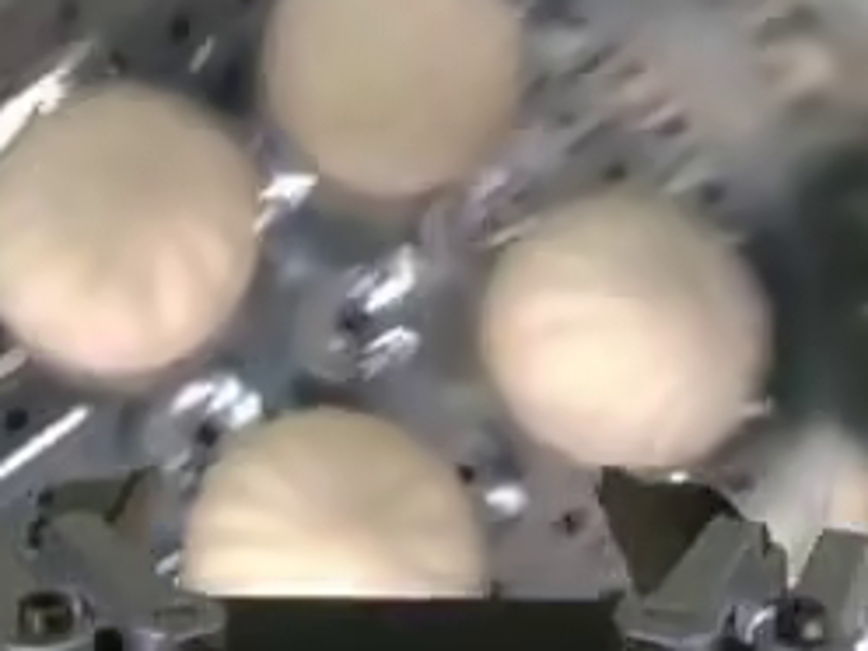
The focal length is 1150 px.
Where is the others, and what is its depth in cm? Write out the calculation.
Position in the image: (397, 61)
Edges: (264, 61), (523, 61)
Apparent size = 523 - 264 = 259 px
True size ≈ 7.2 cm
Distance from the camera = focal length × true size / apparent size = 1150 × 7.2 / 259 = 32.0 cm
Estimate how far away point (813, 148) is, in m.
0.315
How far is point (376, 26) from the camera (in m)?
0.309
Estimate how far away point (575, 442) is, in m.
0.296
